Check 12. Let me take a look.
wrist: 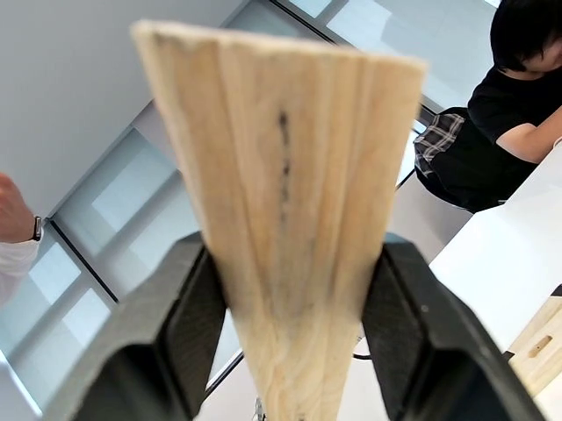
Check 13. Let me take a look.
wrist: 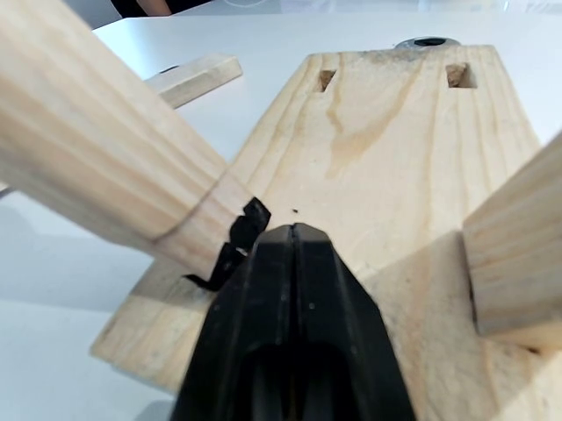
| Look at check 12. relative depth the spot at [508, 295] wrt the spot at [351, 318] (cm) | 32.8 |
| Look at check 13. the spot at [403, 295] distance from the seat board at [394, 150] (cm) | 7.1 |
